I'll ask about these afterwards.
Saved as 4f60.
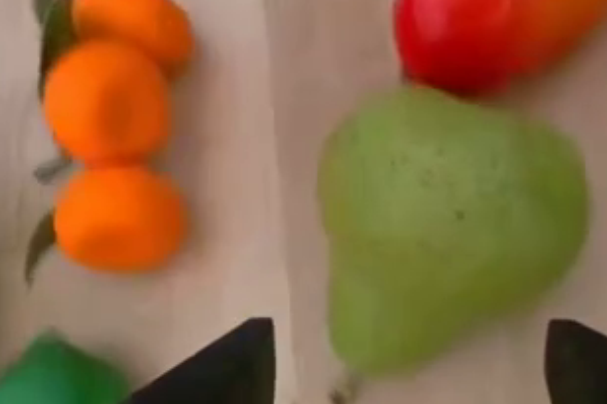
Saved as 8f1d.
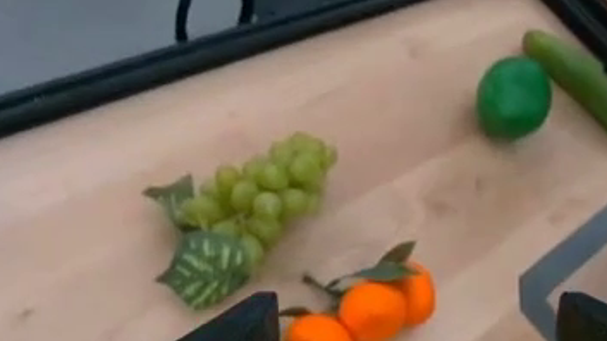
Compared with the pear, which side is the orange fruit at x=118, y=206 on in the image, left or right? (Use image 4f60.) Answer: left
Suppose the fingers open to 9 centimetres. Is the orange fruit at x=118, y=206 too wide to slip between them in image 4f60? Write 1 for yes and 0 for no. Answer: 0
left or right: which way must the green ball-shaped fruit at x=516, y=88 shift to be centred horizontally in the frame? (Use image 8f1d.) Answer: left
